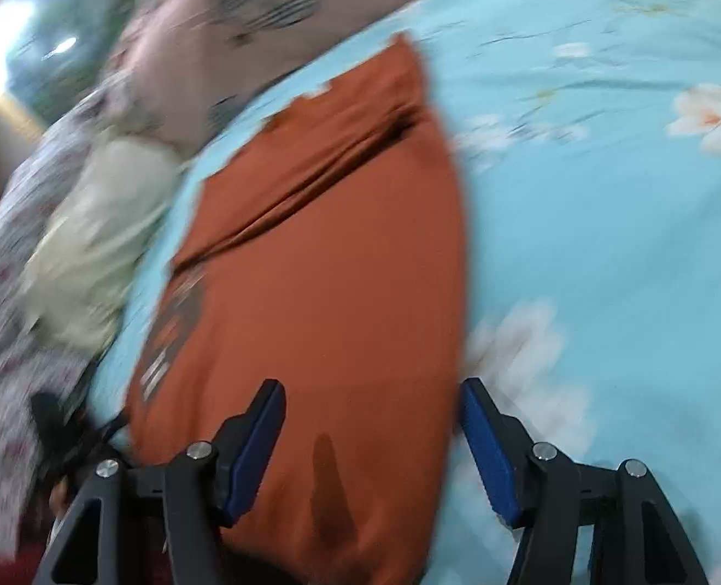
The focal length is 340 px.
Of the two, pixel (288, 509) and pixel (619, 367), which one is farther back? pixel (288, 509)
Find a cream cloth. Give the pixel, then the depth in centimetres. (99, 229), 59.1cm
